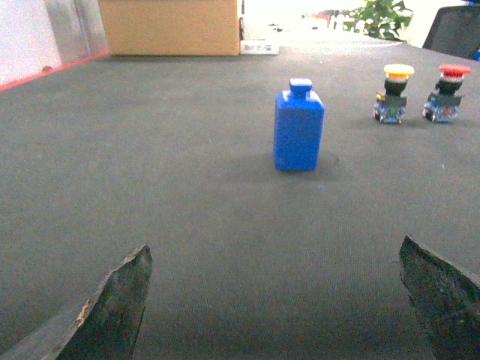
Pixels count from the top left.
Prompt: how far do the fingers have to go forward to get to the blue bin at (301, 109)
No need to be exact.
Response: 22 centimeters.

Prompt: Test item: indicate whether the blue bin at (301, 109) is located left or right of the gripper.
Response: Right.

